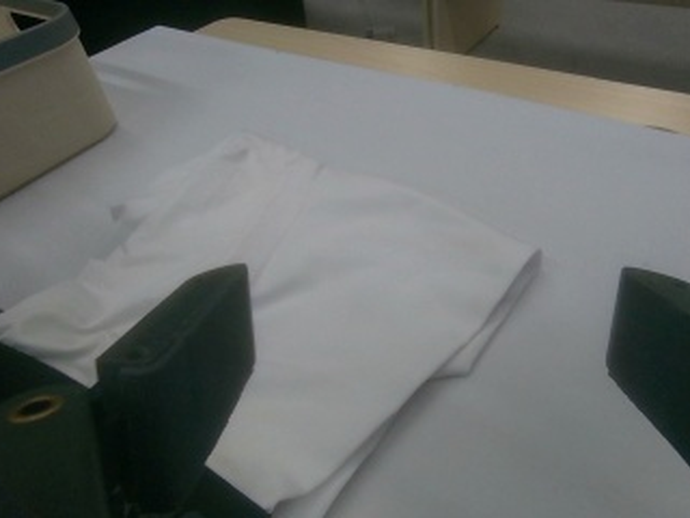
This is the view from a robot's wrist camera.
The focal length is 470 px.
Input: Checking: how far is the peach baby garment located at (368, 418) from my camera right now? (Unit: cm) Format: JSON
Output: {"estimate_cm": null}
Input: Give the pixel coordinates of the garment. Format: JSON
Output: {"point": [328, 292]}
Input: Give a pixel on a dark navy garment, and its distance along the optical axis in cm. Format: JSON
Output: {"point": null, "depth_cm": null}
